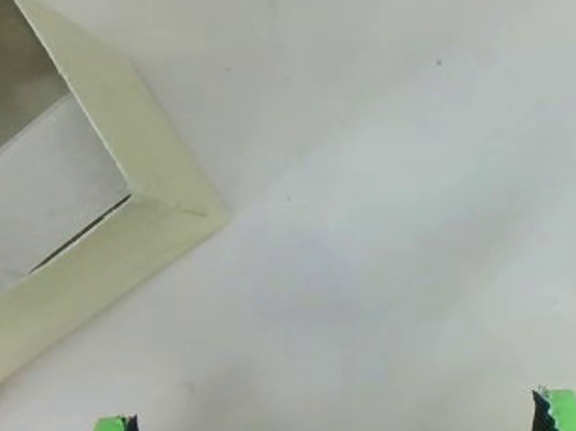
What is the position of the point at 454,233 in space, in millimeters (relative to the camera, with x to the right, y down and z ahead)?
(59, 6, 234)

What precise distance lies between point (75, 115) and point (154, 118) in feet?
0.159

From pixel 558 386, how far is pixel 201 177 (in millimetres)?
149

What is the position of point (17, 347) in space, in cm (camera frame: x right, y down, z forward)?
(-9.5, 4.5, 22.3)

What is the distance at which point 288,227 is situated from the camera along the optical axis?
0.807 feet

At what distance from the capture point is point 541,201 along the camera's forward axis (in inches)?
9.04

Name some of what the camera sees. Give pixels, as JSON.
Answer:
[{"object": "carrier", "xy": [85, 291]}]

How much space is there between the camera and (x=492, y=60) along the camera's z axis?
0.238 meters

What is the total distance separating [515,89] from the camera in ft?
0.773

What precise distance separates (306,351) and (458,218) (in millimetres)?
72

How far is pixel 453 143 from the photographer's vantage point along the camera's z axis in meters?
0.238

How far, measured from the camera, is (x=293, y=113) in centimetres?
25.0

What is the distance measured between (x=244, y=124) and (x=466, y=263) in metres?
0.096

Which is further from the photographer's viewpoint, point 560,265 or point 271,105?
point 271,105

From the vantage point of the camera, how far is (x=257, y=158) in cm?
25.1

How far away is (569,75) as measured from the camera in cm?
23.2

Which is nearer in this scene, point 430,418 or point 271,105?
point 430,418

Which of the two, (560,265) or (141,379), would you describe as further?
(141,379)
